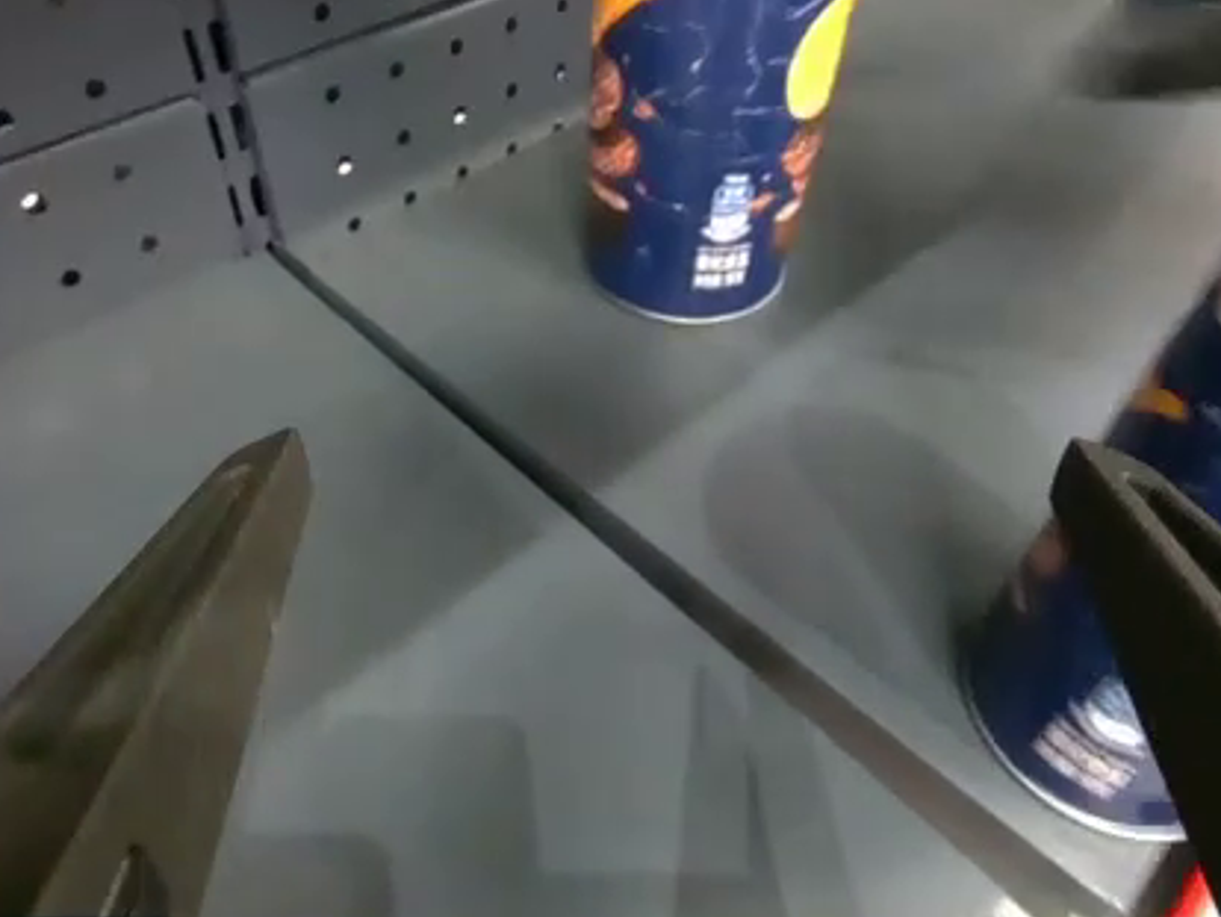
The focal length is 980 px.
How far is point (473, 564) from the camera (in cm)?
24.6
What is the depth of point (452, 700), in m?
0.223
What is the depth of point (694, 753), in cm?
21.9
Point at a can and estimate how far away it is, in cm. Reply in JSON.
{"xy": [718, 39], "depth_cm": 23.7}
